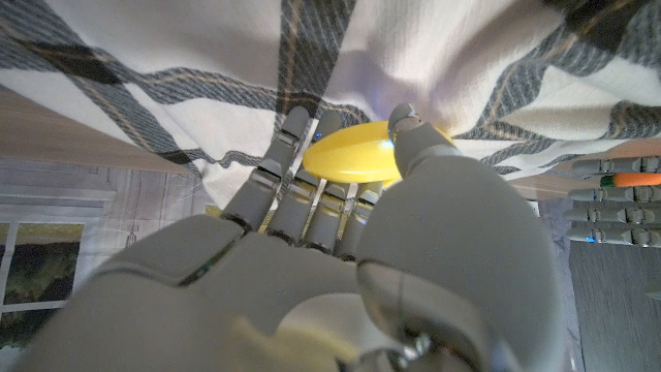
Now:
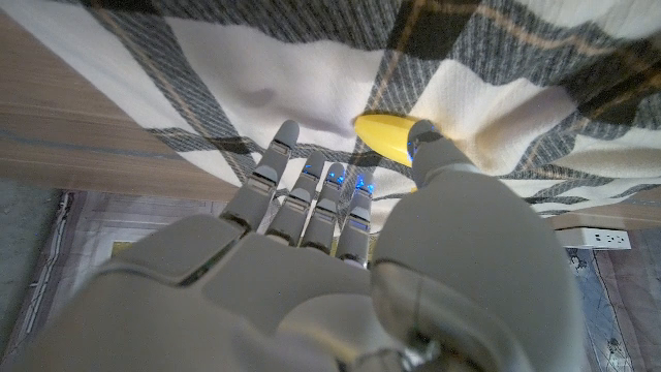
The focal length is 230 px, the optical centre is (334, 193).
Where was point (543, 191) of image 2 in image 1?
[485, 159]
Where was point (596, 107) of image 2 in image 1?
[589, 18]
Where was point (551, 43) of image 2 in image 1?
out of view
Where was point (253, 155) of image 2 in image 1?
[131, 88]
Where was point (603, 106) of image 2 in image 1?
[598, 16]
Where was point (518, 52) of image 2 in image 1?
out of view
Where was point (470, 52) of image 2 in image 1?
out of view
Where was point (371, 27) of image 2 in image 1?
out of view
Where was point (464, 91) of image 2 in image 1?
out of view
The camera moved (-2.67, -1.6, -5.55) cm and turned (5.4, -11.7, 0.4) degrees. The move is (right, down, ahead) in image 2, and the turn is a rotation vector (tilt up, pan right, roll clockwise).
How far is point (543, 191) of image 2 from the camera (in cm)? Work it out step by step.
In image 1: (485, 159)
Lens distortion: small
Without the rotation = (485, 159) rotated by (-5.4, 11.7, -0.4) degrees = (561, 175)
Parallax in x = 561 - 543 = 18 px
Pixels from centre = 561 - 334 = 227 px
Depth = (focal length · move right - pixels from centre · move ahead) / parallax = (230 · (-2.67) - 227 · (-5.55)) / 18 = (-614.1 - (-1259.85)) / 18 = 645.75 / 18 = 35.9 cm
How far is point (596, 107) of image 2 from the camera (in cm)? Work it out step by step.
In image 1: (589, 18)
Lens distortion: small, but non-square pixels can throw off triangulation
Depth by eye ≈ 13.9 cm
